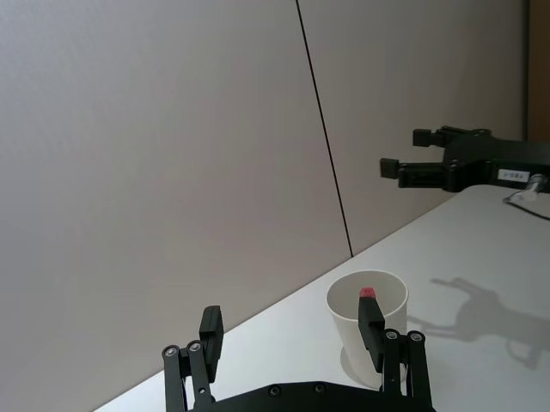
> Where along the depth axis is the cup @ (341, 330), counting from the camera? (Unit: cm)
Approximately 35.3 cm
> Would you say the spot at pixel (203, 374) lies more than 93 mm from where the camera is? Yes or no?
Yes
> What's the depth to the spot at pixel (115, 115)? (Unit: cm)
Approximately 40.9 cm
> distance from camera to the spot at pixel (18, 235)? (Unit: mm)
Approximately 383 mm
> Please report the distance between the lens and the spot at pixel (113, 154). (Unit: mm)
Approximately 416 mm
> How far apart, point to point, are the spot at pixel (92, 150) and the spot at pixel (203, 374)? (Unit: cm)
Approximately 34.6 cm
